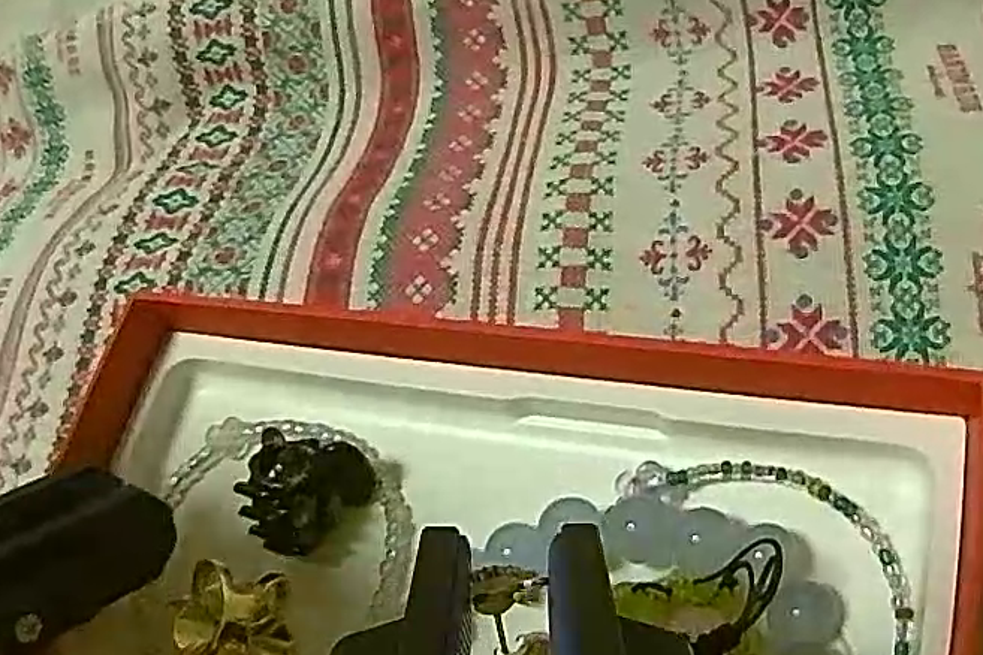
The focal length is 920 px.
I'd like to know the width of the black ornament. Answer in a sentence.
The span of the black ornament from edge to edge is 0.8 inches.
